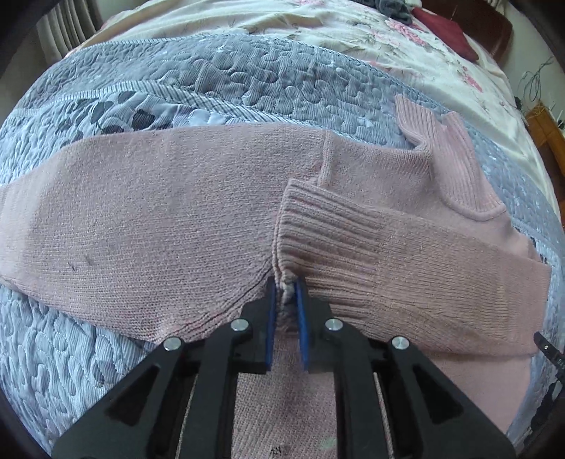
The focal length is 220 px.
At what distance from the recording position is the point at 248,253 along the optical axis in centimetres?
12.5

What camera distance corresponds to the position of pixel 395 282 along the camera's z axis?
0.14 metres

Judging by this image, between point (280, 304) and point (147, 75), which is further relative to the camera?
point (147, 75)

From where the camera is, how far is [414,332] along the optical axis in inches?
4.83

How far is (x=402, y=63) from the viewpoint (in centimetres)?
25.8

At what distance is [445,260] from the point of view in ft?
0.49

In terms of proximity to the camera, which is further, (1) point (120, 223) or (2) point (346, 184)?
(2) point (346, 184)

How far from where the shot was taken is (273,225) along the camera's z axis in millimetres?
134

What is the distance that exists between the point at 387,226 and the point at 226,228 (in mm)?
115

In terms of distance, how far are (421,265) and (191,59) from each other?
0.29 meters

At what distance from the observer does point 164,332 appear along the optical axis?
0.316 ft

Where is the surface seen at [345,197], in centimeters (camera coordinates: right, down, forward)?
(4.6, -2.5, 15.4)

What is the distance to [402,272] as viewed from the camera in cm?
14.0

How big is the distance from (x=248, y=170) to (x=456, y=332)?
0.21m

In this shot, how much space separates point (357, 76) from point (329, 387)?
316mm

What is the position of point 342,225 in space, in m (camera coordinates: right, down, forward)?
(0.038, -0.004, 0.137)

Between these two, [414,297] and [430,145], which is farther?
[430,145]
